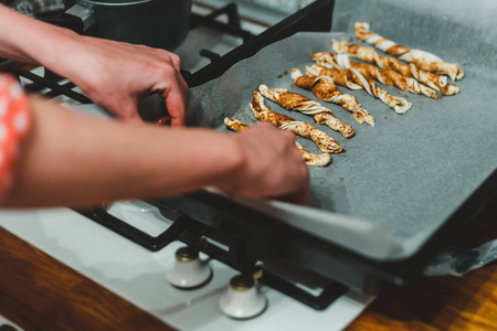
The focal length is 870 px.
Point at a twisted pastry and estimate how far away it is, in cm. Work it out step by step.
Location: (397, 66)
Edges: (331, 41), (458, 91)
Size in pixels = √((458 - 331)² + (91 - 41)²) = 136 px
Physical size ≈ 16.9 cm
Depth = focal length × physical size / size in pixels = 870 × 16.9 / 136 = 108.1 cm
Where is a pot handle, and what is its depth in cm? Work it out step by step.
Location: (73, 19)
Edges: (40, 20), (95, 17)
Size in pixels = √((95 - 40)² + (20 - 17)²) = 55 px
Physical size ≈ 6.2 cm
Depth = focal length × physical size / size in pixels = 870 × 6.2 / 55 = 98.1 cm
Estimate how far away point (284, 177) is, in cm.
72.2
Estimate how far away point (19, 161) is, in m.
0.588
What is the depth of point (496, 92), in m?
1.025
